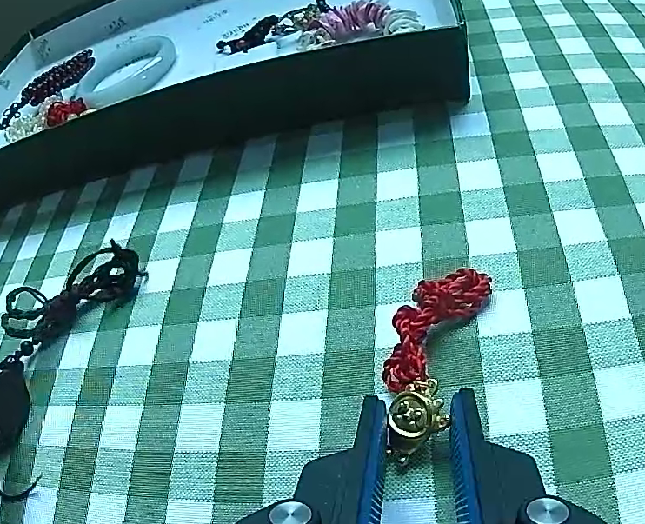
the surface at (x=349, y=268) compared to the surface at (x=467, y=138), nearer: surface at (x=349, y=268)
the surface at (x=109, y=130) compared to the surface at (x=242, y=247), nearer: surface at (x=242, y=247)
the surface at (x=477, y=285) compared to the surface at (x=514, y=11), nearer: surface at (x=477, y=285)
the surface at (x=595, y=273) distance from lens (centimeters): 13.7
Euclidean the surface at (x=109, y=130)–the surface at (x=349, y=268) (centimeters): 13.1
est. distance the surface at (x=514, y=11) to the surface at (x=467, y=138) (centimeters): 11.5
